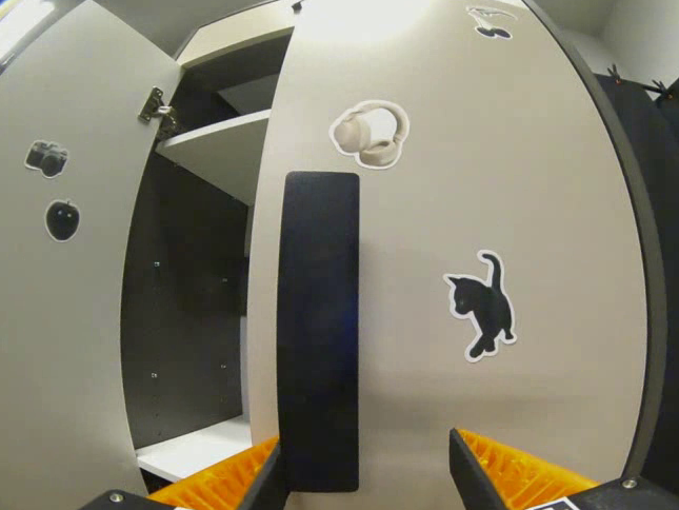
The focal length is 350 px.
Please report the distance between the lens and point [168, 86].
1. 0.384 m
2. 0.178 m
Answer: 1. 0.384 m
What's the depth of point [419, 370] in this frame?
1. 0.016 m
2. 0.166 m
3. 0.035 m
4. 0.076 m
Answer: 2. 0.166 m
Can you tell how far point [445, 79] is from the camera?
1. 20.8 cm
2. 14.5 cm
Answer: 1. 20.8 cm
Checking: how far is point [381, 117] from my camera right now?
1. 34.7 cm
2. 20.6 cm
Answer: 2. 20.6 cm
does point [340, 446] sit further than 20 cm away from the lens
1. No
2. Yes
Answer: 1. No
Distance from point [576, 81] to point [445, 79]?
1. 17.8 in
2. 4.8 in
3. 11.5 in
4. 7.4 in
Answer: 2. 4.8 in
